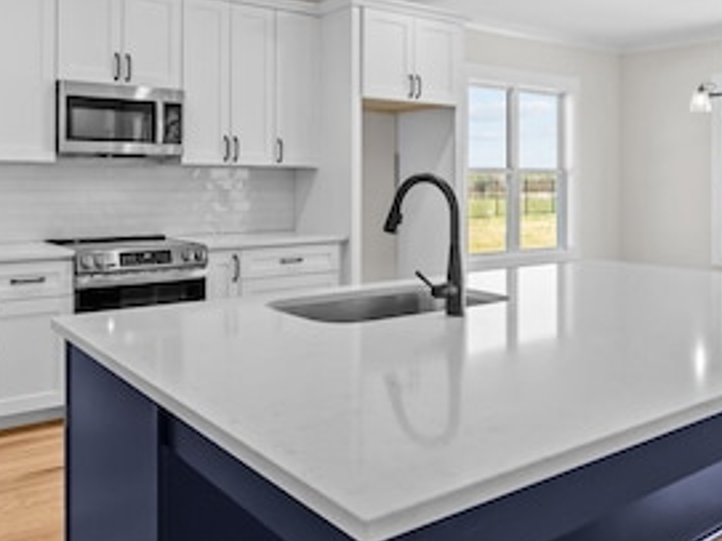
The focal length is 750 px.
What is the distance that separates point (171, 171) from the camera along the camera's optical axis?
177 inches

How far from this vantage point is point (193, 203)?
463 centimetres

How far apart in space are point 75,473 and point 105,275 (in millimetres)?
1984

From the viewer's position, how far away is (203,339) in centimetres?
164

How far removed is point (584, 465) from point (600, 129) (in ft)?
22.0

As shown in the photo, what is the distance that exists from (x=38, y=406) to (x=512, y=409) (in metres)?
3.01

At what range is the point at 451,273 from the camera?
1.98 m

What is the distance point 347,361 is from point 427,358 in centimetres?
16

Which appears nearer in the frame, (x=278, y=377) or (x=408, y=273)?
(x=278, y=377)

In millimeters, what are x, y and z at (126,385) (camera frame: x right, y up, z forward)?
(-476, -225, 1507)

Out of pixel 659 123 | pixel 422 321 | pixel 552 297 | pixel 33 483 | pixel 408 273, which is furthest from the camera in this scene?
pixel 659 123

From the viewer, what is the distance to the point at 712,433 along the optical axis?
4.63ft

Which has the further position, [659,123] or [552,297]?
[659,123]

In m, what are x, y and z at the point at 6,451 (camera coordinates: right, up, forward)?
(-1.60, -0.80, 3.35)

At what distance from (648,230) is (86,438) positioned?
6681mm

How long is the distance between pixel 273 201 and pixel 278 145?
1.60 ft

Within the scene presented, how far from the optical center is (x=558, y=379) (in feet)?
4.56

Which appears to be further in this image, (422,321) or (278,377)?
(422,321)

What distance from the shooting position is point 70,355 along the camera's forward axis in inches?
72.6

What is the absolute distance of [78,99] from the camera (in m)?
3.74

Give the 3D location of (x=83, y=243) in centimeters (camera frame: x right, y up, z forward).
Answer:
(-144, 14, 377)

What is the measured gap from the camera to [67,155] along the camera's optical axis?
3738mm

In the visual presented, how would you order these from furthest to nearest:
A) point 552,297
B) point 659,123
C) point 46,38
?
1. point 659,123
2. point 46,38
3. point 552,297
